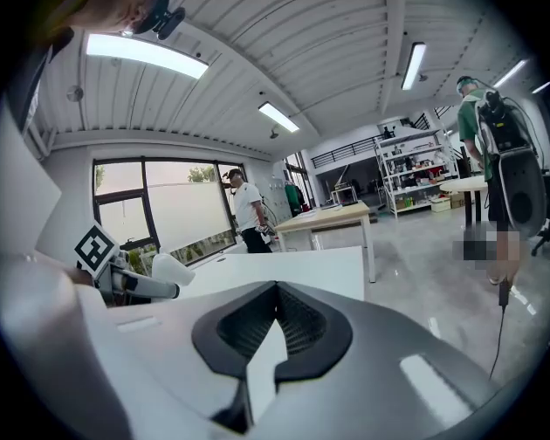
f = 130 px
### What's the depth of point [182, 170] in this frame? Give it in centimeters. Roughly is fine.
232

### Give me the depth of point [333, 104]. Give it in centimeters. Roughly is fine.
208

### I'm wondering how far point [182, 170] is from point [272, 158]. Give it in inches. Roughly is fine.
113

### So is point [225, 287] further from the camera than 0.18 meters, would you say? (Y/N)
Y

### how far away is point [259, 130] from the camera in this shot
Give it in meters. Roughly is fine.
2.68

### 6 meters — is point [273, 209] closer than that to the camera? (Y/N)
Y

